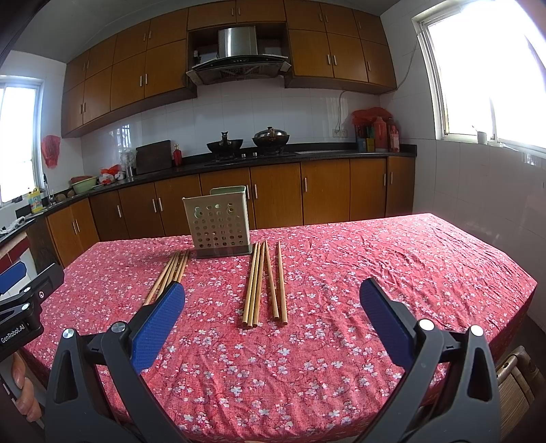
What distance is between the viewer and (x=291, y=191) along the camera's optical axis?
160.5cm

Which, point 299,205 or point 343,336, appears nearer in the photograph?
point 343,336

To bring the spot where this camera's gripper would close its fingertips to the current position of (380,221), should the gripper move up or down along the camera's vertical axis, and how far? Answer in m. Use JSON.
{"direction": "up", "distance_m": 0.035}

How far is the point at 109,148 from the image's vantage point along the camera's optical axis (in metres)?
1.771

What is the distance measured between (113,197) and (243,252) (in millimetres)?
1635

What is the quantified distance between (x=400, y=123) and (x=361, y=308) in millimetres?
2218

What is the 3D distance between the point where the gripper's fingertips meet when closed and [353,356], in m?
0.171

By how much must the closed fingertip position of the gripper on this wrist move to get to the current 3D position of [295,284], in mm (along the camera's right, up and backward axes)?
(39, -72, -221)

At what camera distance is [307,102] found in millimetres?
1904

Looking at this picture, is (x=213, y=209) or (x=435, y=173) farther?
(x=435, y=173)

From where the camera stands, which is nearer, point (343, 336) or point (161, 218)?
point (343, 336)

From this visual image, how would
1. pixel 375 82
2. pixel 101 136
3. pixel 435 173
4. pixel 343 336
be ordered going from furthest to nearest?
pixel 101 136
pixel 375 82
pixel 435 173
pixel 343 336

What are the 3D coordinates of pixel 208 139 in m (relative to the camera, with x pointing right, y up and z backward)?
(-0.635, 0.811, -1.912)

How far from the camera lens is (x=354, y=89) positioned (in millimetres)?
1829

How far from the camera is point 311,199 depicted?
5.399 ft

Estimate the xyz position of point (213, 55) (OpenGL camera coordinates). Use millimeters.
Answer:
(-608, 1708, -1608)

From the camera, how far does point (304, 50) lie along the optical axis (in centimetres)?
139.8

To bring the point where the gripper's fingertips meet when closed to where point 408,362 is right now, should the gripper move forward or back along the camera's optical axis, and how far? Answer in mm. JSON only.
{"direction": "back", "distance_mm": 78}

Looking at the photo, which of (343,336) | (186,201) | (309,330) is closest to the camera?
(343,336)

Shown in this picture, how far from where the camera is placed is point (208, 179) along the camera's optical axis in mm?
1494

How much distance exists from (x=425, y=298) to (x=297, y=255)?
276 mm

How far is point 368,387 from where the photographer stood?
153 mm

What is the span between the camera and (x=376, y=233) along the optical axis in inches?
20.12

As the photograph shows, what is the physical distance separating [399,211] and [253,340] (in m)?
2.007

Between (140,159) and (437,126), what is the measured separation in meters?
2.854

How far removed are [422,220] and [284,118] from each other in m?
1.758

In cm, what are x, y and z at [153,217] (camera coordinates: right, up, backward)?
(-97.3, 3.3, -152.3)
